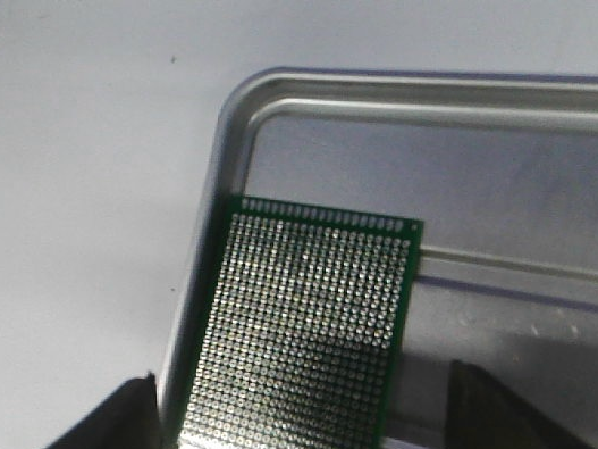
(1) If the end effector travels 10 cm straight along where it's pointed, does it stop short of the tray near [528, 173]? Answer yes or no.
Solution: No.
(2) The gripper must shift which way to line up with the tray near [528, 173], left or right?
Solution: Right.
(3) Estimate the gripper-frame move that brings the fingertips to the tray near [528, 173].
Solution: 5.9 cm to the right, 4.0 cm up, 5.0 cm forward.
